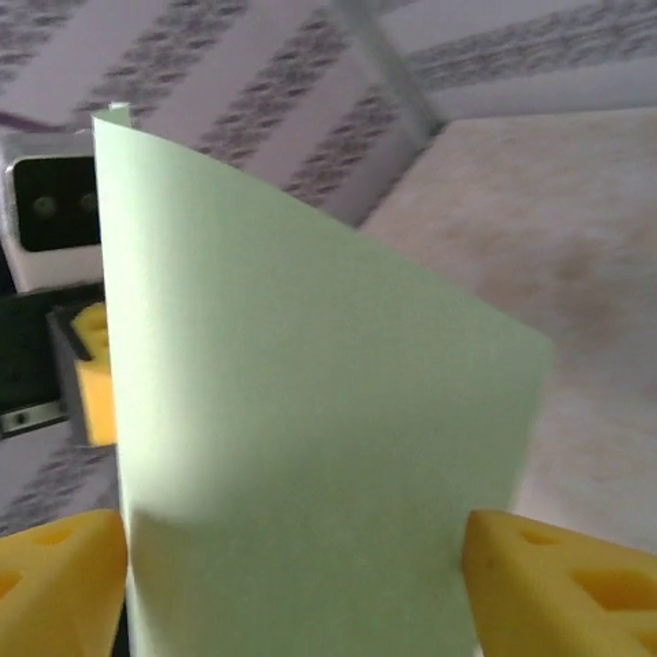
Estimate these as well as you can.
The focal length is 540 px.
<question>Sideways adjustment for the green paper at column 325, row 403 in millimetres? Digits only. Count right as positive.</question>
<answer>4</answer>
